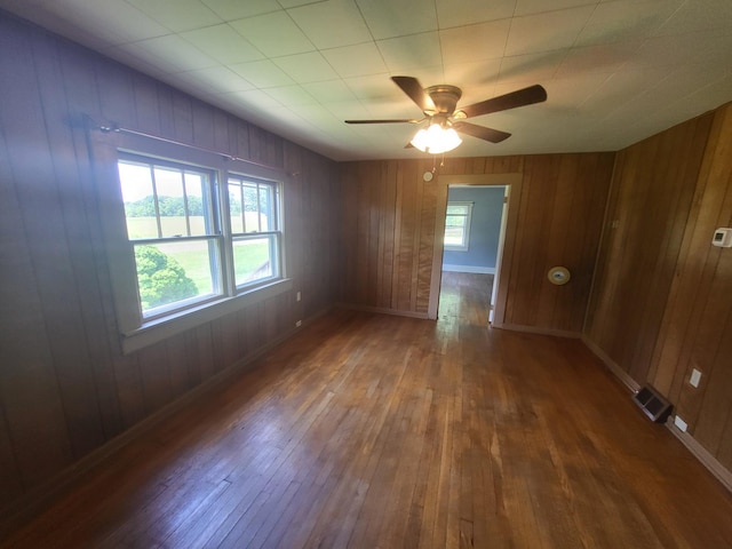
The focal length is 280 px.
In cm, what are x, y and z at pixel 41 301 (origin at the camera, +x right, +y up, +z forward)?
(-166, -14, 142)

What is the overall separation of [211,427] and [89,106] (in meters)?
2.15

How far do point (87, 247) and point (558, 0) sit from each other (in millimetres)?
2572

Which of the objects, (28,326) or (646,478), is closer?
(28,326)

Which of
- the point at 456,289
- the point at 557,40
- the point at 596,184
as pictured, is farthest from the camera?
the point at 456,289

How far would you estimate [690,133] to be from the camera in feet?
7.26

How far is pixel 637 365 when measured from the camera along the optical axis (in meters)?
2.60

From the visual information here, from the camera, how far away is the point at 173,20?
1271 millimetres

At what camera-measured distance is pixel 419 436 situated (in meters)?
2.00

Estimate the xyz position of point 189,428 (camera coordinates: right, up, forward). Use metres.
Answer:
(-1.28, -1.11, 2.01)

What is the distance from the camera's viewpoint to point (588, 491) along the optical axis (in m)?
1.60

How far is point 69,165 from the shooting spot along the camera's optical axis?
148 centimetres

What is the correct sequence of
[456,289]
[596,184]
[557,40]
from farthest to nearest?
[456,289]
[596,184]
[557,40]

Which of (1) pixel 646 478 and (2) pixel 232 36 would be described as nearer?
(2) pixel 232 36

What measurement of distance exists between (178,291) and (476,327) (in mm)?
3696

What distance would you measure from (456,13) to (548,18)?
1.32 feet

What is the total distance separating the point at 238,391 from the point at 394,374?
1.45m

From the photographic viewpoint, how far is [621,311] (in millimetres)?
2932

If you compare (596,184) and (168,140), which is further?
(596,184)

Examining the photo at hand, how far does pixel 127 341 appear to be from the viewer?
1792 millimetres

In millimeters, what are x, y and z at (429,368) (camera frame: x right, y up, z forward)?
(669, -995, 2926)

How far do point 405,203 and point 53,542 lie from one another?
167 inches

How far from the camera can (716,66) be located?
1507 millimetres
